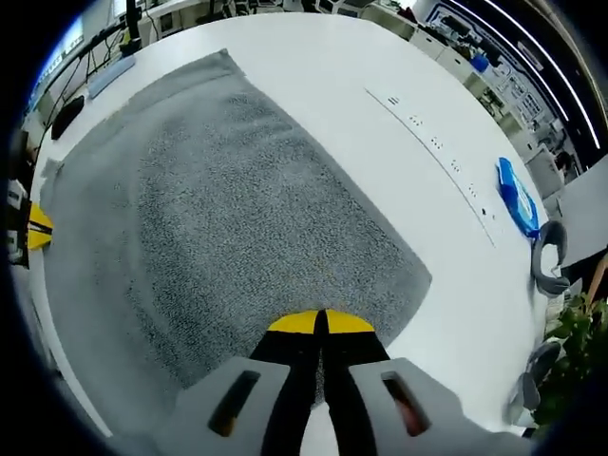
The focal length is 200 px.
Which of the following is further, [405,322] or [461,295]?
[461,295]

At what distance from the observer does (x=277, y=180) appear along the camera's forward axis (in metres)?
0.142

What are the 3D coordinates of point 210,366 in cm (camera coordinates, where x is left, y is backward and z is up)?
(6.4, -8.7, -8.9)

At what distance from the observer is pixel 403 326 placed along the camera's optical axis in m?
0.127

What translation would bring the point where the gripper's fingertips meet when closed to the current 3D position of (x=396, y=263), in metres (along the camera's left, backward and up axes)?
(-0.051, -0.014, 0.024)

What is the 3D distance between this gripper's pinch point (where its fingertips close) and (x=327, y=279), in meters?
0.019

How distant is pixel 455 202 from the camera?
0.627ft

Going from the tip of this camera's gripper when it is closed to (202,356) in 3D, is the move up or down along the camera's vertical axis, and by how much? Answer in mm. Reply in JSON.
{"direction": "down", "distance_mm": 27}

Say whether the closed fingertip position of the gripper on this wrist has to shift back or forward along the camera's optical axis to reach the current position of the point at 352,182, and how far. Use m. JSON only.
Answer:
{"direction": "forward", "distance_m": 0.032}

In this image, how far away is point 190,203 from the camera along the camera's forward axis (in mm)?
119

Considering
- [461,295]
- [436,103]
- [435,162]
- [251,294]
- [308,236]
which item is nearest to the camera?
[251,294]

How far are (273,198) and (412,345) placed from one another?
0.160 m

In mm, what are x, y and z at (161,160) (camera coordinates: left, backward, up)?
(124, -123, 50)

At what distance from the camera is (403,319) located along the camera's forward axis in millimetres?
127

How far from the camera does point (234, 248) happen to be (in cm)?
11.8

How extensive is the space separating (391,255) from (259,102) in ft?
0.607

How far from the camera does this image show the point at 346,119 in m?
0.189

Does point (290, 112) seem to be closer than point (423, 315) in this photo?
No

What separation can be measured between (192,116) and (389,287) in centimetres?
22.3

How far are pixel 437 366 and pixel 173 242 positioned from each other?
0.239 meters

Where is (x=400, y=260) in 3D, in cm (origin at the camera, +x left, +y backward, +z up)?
(-6.6, -14.3, -3.0)

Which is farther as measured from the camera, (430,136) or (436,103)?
(436,103)

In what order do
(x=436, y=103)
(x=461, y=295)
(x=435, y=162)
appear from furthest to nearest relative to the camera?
(x=436, y=103) > (x=435, y=162) > (x=461, y=295)

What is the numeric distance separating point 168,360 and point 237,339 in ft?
0.178

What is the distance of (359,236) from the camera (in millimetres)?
142

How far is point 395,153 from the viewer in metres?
0.189

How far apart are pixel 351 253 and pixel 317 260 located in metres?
0.025
